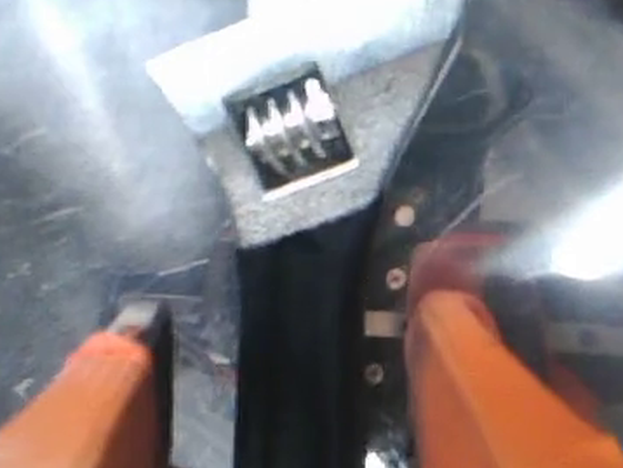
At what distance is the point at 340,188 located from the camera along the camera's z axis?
11.9 cm

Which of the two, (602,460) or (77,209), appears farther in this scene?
(77,209)

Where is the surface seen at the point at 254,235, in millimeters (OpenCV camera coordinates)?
(-8, 0, 121)

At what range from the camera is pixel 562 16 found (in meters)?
0.13

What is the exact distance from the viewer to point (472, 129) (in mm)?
137

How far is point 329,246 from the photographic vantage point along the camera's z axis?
0.409 feet

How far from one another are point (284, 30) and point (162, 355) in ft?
0.15

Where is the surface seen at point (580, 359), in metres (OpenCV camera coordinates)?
(0.042, 0.019, 0.140)

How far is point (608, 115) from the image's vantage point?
0.439 feet

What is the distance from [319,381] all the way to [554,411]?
0.137ft

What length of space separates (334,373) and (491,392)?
3.6cm

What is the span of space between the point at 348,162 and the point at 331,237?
0.041 ft

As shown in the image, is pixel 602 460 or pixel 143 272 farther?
pixel 143 272

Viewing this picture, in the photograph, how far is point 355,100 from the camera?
0.11m

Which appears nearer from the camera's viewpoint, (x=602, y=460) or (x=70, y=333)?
(x=602, y=460)

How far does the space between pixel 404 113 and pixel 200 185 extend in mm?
44

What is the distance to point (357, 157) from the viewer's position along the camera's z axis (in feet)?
0.39

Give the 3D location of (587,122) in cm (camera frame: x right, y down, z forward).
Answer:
(4.3, -1.8, 13.5)

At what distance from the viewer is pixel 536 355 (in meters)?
0.14

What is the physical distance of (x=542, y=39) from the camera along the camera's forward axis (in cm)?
13.4
